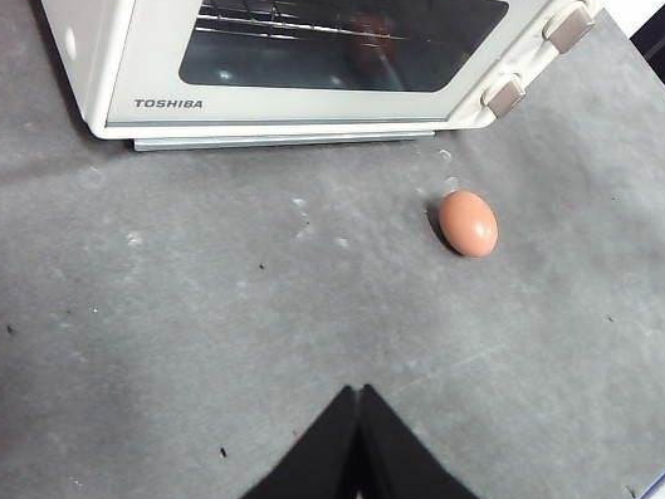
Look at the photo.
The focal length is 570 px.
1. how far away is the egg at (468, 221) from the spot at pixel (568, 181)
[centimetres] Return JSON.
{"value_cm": 22.9}
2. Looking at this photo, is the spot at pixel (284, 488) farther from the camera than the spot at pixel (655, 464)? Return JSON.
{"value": false}
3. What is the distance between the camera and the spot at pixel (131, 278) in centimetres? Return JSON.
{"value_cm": 33.7}
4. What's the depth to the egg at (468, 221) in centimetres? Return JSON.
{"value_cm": 46.5}
